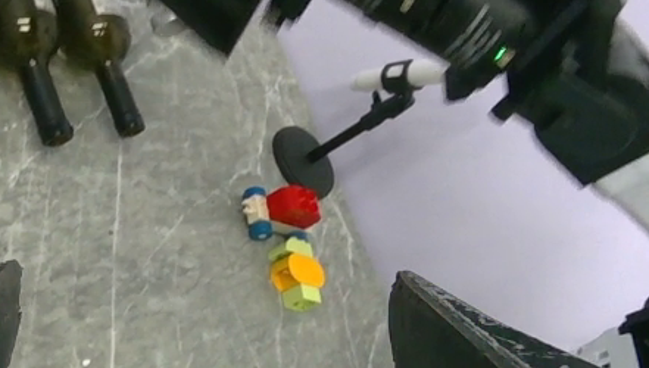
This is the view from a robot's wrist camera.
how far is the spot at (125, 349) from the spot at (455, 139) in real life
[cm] It comes to 55.9 cm.
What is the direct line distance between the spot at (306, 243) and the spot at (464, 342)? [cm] I'd say 68.2 cm.
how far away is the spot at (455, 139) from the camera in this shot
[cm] I'd estimate 92.5 cm.
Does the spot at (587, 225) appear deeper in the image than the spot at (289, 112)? no
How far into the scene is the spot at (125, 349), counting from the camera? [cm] 55.0 cm, roughly.
